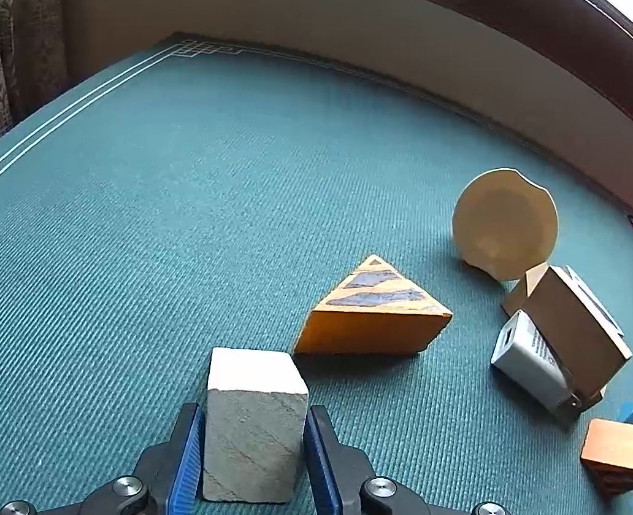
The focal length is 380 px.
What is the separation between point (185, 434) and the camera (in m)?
0.089

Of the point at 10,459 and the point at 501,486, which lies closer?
the point at 10,459

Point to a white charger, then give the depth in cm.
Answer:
[530, 360], 15.1 cm

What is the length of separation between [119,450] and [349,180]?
203mm

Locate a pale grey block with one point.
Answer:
(256, 428)

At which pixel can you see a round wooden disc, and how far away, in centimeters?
[505,222], 20.1 centimeters

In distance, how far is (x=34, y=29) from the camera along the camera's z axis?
370 millimetres

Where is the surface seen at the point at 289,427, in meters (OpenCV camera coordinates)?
(-0.007, 0.049, 0.102)

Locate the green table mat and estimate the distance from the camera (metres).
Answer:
(67, 269), 0.148 metres

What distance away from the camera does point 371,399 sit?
141mm

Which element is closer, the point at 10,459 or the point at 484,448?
the point at 10,459

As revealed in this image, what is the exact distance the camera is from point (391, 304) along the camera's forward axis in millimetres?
137

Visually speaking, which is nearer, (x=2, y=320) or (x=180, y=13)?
(x=2, y=320)

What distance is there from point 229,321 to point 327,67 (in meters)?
0.373

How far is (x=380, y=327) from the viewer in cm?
14.0

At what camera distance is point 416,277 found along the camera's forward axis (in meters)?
0.196

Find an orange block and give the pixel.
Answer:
[627, 453]

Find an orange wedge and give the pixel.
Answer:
(374, 311)

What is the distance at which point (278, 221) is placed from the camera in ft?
0.658

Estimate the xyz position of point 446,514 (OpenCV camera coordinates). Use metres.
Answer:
(0.033, 0.057, 0.070)

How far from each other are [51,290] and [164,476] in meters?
0.115

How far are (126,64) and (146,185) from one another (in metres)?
0.244

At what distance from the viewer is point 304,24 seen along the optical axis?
16.45 inches
